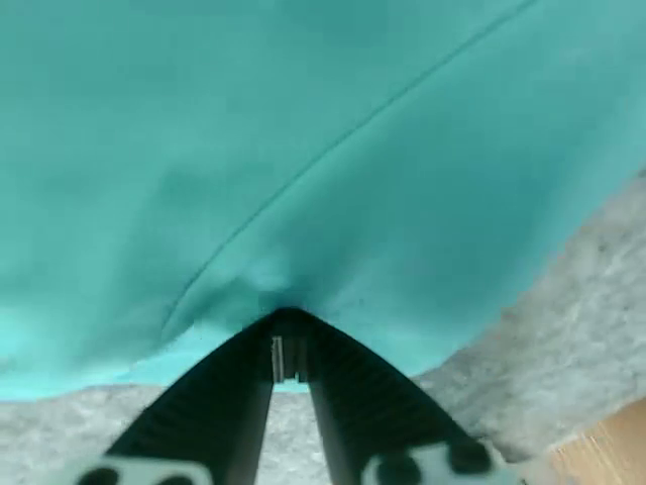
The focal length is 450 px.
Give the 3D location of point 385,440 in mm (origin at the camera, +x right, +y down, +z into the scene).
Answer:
(12, 36, 85)

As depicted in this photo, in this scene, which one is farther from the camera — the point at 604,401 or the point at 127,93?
the point at 604,401

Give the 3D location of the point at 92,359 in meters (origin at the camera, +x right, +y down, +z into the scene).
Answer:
(-0.056, 0.028, 0.111)

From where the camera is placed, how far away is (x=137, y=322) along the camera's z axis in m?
0.108

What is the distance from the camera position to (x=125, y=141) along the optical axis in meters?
0.084

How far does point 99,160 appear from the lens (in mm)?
85

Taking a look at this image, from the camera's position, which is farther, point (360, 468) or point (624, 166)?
point (624, 166)

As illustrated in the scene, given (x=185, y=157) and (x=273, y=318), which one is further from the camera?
(x=273, y=318)

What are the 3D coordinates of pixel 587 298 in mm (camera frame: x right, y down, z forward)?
(88, 18, 152)

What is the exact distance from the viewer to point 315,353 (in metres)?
0.111

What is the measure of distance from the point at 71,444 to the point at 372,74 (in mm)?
139

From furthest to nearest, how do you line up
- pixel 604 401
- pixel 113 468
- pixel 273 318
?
pixel 604 401 → pixel 273 318 → pixel 113 468

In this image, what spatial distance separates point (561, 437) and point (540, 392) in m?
0.036

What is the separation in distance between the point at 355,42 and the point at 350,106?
1.2cm

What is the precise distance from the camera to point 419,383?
16.6 cm

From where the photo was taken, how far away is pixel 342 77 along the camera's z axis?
0.086 metres

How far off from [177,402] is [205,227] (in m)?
0.036

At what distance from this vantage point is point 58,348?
10.8cm

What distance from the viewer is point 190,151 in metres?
0.086

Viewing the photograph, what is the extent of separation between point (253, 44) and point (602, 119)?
7.9 centimetres

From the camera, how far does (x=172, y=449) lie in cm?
8.2

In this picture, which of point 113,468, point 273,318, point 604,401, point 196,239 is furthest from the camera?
point 604,401

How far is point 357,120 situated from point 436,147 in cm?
1.9
